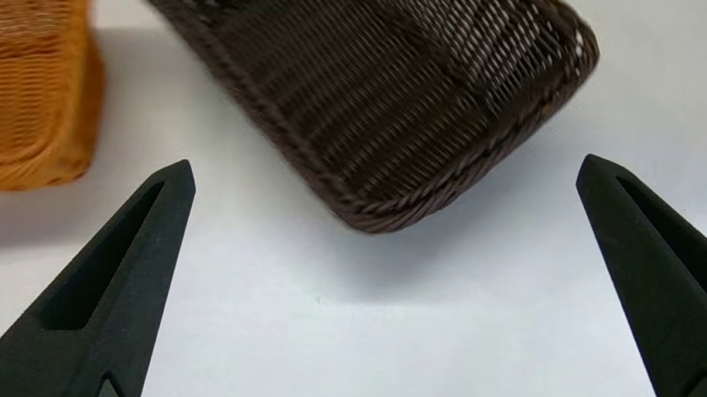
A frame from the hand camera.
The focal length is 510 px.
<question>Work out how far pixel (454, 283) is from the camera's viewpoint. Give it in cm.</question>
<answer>~39.5 cm</answer>
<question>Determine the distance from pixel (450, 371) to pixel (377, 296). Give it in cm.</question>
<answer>~7.5 cm</answer>
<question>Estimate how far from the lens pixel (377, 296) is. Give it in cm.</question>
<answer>~38.1 cm</answer>
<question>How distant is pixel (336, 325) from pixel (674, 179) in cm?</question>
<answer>~31.9 cm</answer>
